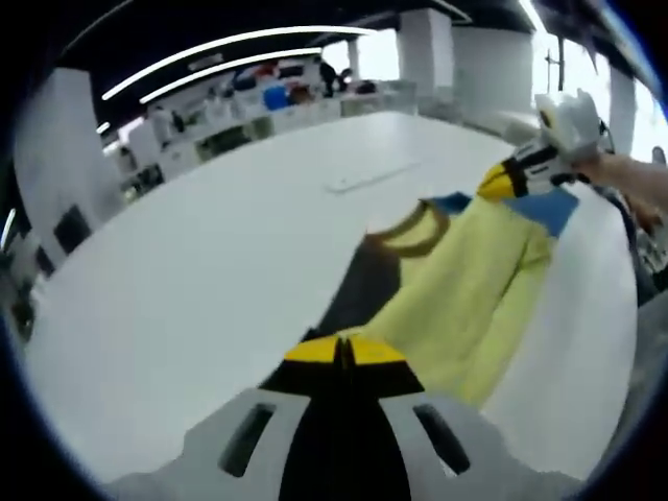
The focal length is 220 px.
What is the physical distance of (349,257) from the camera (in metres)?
0.257

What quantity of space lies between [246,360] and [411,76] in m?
4.857

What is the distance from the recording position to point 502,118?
155.0 cm

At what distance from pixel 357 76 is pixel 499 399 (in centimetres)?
637.5

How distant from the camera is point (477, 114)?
135.55 inches

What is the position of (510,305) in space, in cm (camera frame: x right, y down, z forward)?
(16.1, 5.8, 16.0)

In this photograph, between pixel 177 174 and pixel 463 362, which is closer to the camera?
pixel 463 362

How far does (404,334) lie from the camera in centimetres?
12.8

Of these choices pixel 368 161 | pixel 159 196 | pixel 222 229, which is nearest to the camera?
pixel 222 229

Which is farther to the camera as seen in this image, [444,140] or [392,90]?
[392,90]

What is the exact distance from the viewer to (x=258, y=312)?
20.9 centimetres

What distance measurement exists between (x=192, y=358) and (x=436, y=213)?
356mm

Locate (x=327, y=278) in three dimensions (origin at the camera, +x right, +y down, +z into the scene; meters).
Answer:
(-0.015, 0.036, 0.237)

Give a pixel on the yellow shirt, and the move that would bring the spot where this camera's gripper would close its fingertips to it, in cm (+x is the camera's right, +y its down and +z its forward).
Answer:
(470, 287), offset (11.3, -1.4, 4.1)

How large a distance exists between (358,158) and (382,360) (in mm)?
481

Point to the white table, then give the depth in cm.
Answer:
[209, 271], 25.8 cm

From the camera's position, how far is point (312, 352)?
0.305 ft

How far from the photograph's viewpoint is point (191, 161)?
5.243 feet

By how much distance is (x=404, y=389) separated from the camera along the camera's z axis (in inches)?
2.50
